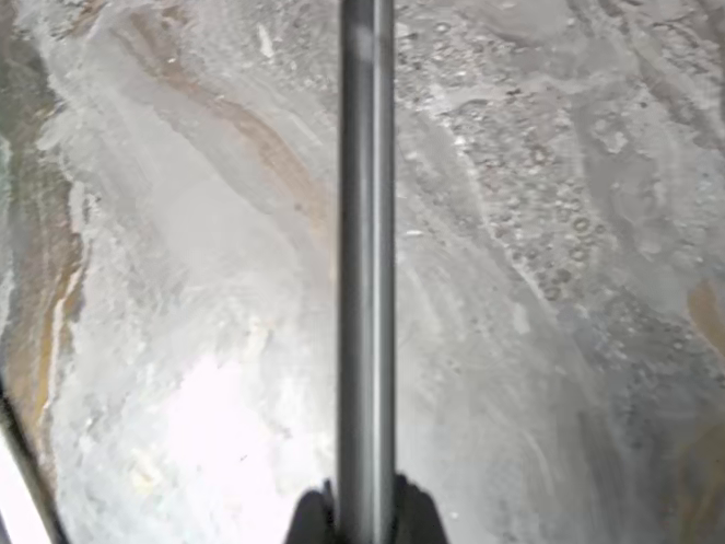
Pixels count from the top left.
**How far off is the surface at (x=299, y=346) from the surface at (x=185, y=137)? Report lengths in inches. Round it.**
3 in.

**Find the depth of the surface at (x=215, y=229). Report lengths in inches. Round it.**
9 in.

**Let me know the depth of the surface at (x=299, y=346). Report lengths in inches. Round it.**
8 in.

**Say the depth of the surface at (x=203, y=352). Report lengths in inches. Round it.**
8 in.

